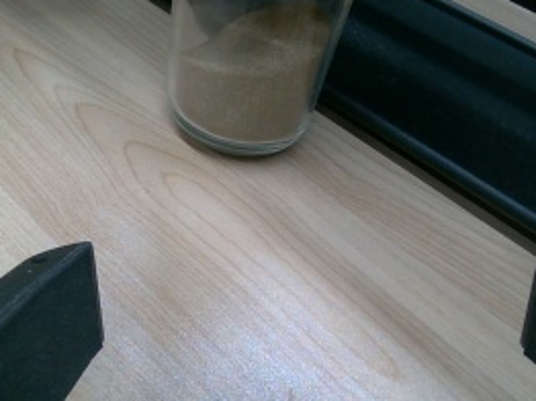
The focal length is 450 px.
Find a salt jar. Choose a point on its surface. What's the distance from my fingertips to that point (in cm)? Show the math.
Where the fingertips would meet: at (306, 253), depth ≈ 11.2 cm
Salt jar: at (254, 27), depth ≈ 13.9 cm
Ahead = object depth - fingertip depth = 13.9 - 11.2 = 2.7 cm
Right of the fingertips ≈ -1.4 cm
Down from the fingertips ≈ -6.9 cm
Distance = √(ahead² + right² + down²) = √(2.7² + (-1.4)² + (-6.9)²) = 7.5 cm
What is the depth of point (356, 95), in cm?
22.1
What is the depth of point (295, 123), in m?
0.174
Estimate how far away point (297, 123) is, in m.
0.174
